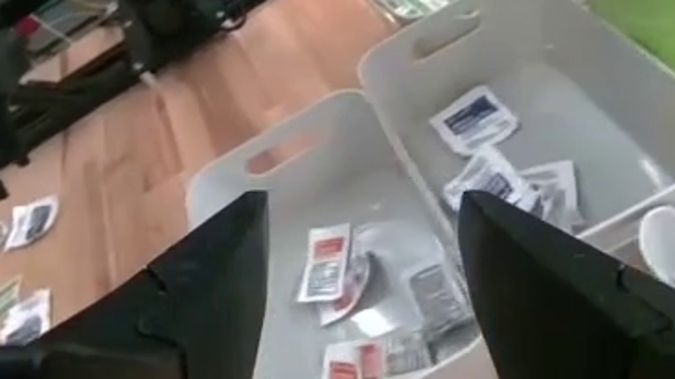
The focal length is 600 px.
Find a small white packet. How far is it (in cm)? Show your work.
Pixel: (475, 122)
Opposite edges: (447, 143), (502, 103)
Size in pixels = √((502 − 447)² + (143 − 103)²) = 68 px
Physical size ≈ 5.0 cm
Depth = focal length × physical size / size in pixels = 600 × 5.0 / 68 = 44.1 cm
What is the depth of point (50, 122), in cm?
67.3
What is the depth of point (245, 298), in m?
0.084
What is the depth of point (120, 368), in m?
0.045
